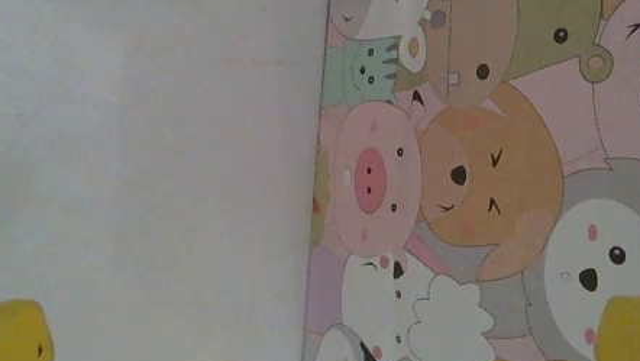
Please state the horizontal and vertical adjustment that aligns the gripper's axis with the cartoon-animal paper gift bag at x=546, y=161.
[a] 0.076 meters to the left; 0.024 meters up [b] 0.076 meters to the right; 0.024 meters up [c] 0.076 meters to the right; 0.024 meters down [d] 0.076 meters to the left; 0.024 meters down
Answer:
c
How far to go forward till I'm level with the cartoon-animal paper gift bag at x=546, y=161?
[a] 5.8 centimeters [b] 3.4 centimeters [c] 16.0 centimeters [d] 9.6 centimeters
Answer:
d
